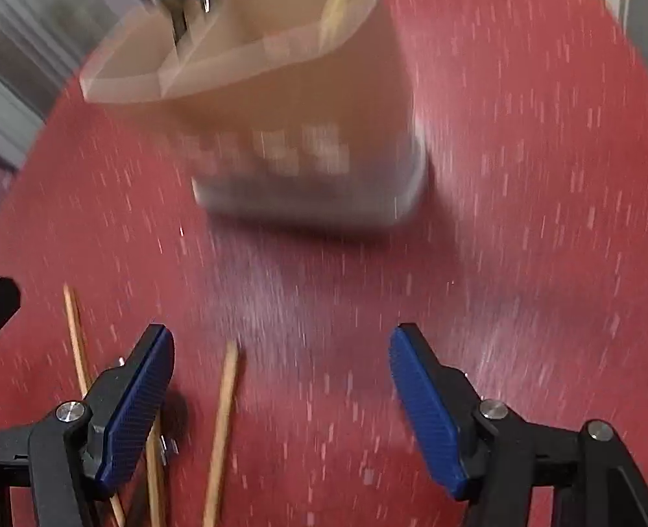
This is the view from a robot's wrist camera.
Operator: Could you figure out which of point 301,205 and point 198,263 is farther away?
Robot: point 198,263
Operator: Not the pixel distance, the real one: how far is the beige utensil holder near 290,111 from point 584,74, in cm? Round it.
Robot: 22 cm
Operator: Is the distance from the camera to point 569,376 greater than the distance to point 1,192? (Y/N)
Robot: N
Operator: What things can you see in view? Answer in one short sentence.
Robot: I can see a beige utensil holder, some thin wooden sticks and my gripper's blue-padded fingers over a red speckled surface.
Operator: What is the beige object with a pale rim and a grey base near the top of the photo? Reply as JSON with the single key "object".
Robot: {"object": "utensil holder"}
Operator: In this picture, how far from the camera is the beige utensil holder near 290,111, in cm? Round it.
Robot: 15 cm
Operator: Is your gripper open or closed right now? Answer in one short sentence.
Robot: My gripper is open.
